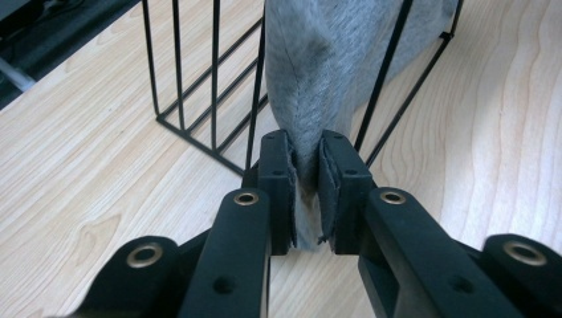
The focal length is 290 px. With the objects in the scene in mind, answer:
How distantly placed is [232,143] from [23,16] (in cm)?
198.6

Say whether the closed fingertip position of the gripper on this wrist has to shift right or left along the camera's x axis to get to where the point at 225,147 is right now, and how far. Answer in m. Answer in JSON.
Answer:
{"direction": "left", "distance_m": 0.050}

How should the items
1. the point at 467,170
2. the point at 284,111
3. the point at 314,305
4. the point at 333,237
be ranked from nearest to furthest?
the point at 333,237, the point at 284,111, the point at 314,305, the point at 467,170

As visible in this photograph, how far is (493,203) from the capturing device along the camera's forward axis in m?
0.17

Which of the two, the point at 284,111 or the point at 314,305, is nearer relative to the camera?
the point at 284,111

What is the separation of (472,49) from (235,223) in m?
0.25

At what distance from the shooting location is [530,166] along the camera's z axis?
0.577 feet

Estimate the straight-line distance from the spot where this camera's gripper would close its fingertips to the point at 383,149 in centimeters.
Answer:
10.3

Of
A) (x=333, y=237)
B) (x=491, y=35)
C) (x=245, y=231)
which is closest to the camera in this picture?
(x=245, y=231)

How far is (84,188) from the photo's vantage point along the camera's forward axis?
209mm

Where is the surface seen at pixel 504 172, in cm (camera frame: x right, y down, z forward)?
(13.8, 0.8, 17.6)

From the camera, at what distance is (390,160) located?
190 millimetres

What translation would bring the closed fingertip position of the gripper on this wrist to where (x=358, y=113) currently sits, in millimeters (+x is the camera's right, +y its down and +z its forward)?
(47, -36, 101)

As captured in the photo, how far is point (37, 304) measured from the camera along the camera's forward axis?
0.17 m

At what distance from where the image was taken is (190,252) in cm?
6.7

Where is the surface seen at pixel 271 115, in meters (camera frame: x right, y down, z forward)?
(-0.008, -0.033, 0.220)

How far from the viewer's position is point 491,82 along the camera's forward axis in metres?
0.21

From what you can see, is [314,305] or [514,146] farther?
[514,146]

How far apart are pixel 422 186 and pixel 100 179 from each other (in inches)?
8.83

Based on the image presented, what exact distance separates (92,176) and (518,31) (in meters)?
0.35

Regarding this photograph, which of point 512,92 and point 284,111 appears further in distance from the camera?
point 512,92

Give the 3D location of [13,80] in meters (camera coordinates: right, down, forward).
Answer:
(-1.145, -0.339, 1.225)

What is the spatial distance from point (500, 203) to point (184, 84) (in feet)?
0.80

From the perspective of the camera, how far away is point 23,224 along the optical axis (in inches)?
7.92

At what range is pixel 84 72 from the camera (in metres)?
0.28

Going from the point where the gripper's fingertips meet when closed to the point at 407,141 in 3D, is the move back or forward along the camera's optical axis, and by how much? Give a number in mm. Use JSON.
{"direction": "forward", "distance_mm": 84}
